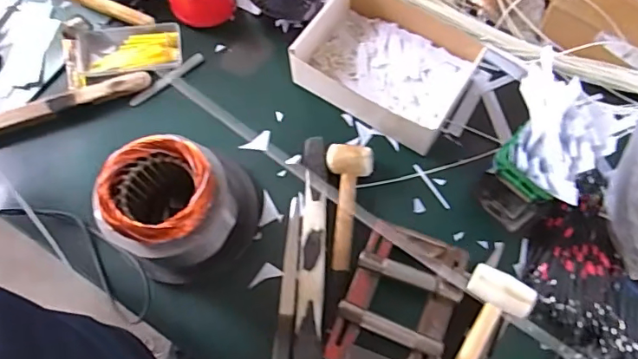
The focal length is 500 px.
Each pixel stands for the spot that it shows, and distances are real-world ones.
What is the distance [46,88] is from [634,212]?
0.851 metres

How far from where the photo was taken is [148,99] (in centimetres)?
79.4

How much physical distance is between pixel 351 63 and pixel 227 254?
34.0cm

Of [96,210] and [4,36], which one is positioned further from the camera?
[4,36]

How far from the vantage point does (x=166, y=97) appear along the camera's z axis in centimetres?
79.4

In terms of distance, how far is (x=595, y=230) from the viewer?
0.661 m

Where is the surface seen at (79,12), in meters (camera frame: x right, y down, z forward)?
(-0.381, -0.267, 0.841)

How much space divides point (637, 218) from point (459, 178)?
239 millimetres

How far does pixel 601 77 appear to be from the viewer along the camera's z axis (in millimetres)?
755

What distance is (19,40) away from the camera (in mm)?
840

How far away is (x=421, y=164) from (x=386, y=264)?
180 mm

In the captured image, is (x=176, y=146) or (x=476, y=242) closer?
(x=176, y=146)

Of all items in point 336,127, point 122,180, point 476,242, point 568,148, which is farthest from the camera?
point 336,127

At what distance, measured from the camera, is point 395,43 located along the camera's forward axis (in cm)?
78.4

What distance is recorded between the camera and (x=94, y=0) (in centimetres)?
84.9

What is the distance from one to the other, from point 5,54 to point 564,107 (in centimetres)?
83.6

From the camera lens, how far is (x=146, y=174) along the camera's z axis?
2.107 feet

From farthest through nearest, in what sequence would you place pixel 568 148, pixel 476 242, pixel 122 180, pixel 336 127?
1. pixel 336 127
2. pixel 476 242
3. pixel 122 180
4. pixel 568 148

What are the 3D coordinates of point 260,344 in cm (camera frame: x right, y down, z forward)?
(-7.4, 21.6, 65.6)

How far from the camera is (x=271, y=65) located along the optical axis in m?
0.807

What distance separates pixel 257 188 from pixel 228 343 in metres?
0.220

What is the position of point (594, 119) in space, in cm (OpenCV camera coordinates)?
(30.9, -6.7, 53.7)

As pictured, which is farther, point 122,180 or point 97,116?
point 97,116
